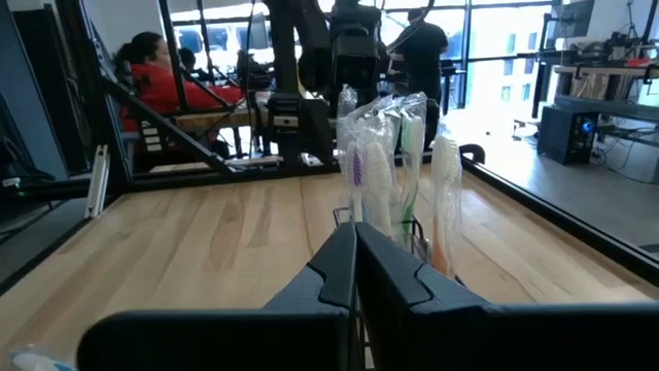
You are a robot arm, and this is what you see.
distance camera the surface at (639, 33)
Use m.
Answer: Approx. 3.13 m.
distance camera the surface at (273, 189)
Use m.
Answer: Approx. 0.67 m.
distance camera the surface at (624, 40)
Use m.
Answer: Approx. 3.01 m.
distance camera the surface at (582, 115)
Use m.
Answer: Approx. 2.81 m.
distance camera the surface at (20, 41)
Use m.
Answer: Approx. 2.76 m.
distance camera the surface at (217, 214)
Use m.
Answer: Approx. 0.57 m.
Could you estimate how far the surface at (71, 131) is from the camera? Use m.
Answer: Approx. 3.18 m.
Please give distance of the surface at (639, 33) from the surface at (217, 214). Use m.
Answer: Approx. 4.31 m.
